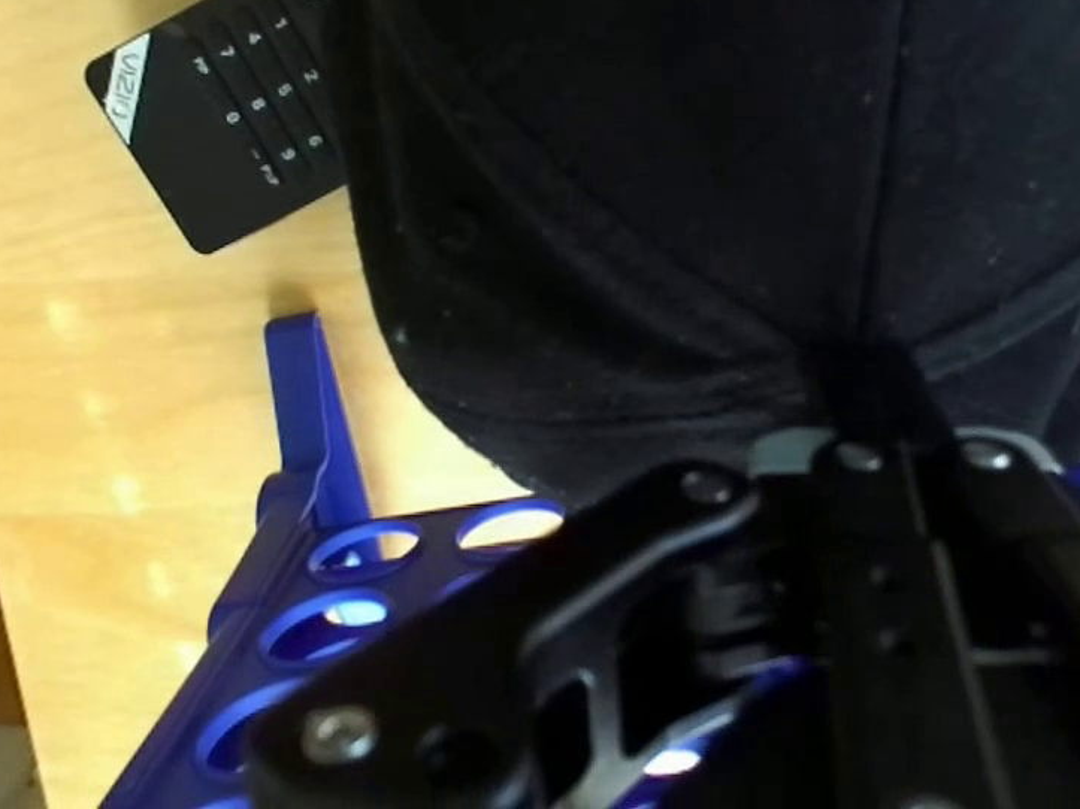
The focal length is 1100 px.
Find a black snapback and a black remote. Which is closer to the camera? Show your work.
Black snapback: at (777, 35), depth ≈ 15.8 cm
Black remote: at (206, 87), depth ≈ 27.1 cm
Compare the depths: 15.8 < 27.1
Closer to the camera: black snapback
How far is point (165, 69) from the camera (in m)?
0.270
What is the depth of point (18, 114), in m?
0.299
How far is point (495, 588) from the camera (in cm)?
10.2
